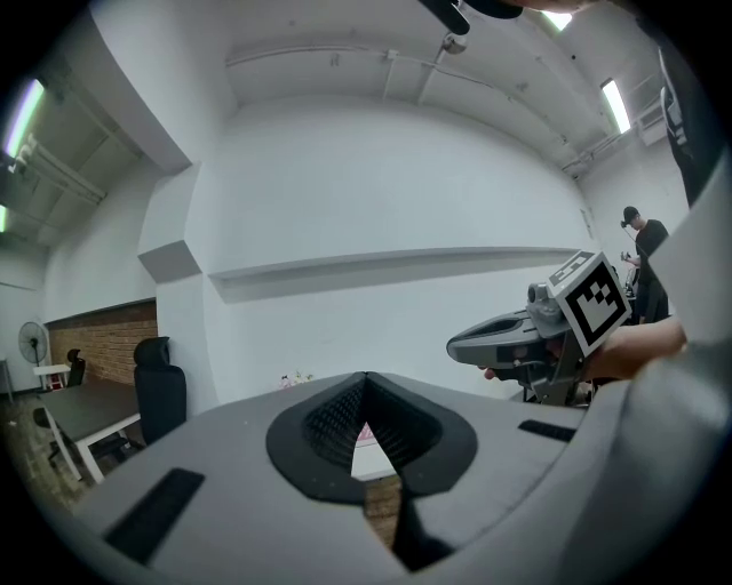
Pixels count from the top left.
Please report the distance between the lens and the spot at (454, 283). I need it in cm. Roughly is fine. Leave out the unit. 108
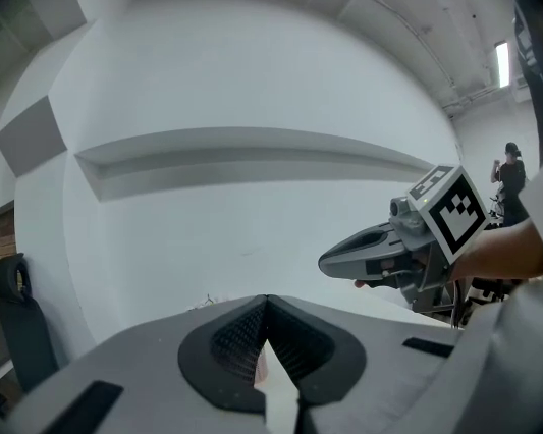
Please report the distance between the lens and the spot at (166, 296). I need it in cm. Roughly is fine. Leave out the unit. 48
